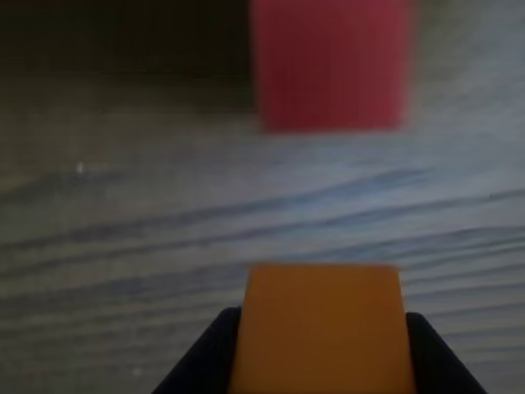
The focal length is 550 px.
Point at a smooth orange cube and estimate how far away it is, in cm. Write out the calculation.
Pixel: (320, 393)
Edges: (235, 355), (408, 355)
Size in pixels = 408 - 235 = 173 px
Actual size ~ 2.4 cm
Depth = focal length * actual size / size in pixels = 550 * 2.4 / 173 = 7.6 cm
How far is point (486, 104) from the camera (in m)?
0.154
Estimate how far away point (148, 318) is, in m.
0.186
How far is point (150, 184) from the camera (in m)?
0.164
